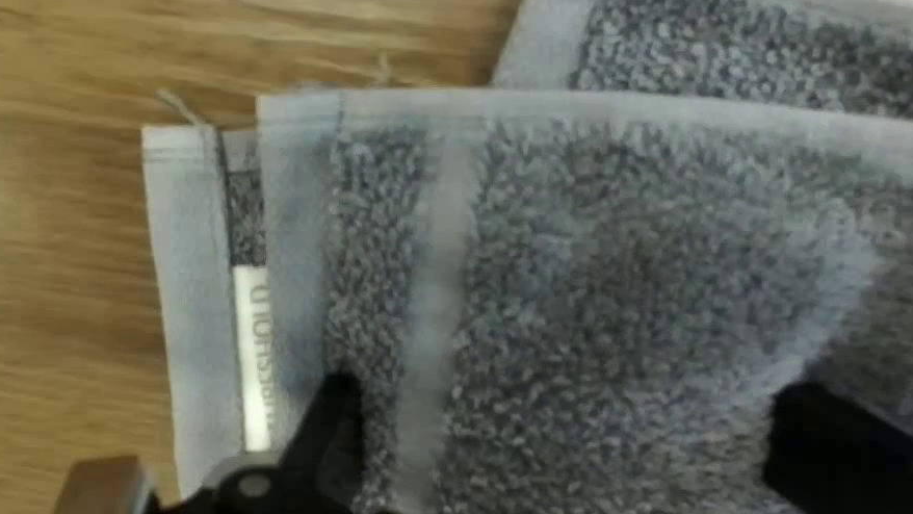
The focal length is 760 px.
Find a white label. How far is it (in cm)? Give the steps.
Location: (254, 358)
Edge pixels: (249, 266), (261, 451)
Apparent span = √((261 − 249)² + (451 − 266)²) = 185 px
True span ≈ 4.0 cm
Distance from the camera = focal length × true span / apparent span = 760 × 4.0 / 185 = 16.4 cm
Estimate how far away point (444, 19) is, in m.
0.147
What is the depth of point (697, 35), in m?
0.140
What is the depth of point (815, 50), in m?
0.140
